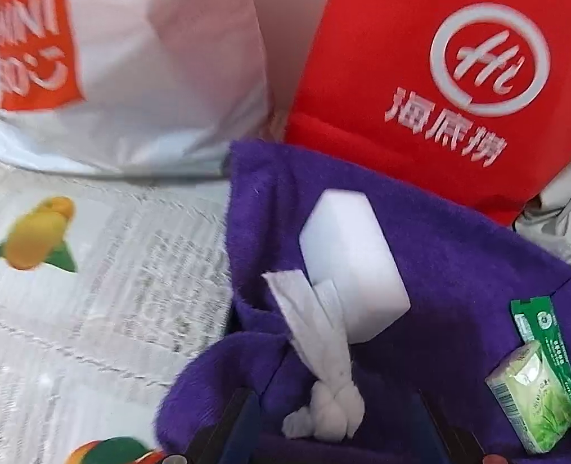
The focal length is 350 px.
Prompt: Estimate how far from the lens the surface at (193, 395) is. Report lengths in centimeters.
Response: 13 cm, roughly.

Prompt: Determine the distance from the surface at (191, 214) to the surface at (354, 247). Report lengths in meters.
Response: Around 0.12 m.

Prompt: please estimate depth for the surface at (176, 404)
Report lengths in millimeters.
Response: Around 125 mm.

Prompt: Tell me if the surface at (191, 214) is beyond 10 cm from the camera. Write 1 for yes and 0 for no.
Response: 1

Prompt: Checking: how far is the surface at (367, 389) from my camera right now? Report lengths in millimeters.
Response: Depth: 179 mm.

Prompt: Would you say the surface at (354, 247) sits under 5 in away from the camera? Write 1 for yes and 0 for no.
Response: 0

